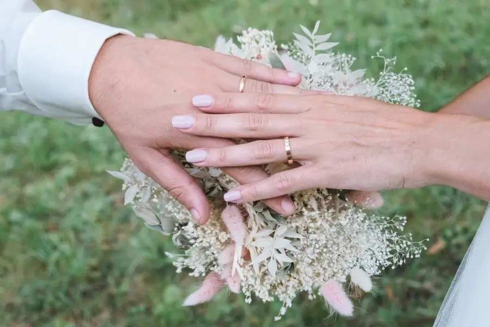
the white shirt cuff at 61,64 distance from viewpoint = 19.4in.
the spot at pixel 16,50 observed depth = 19.5in.
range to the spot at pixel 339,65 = 20.8in.
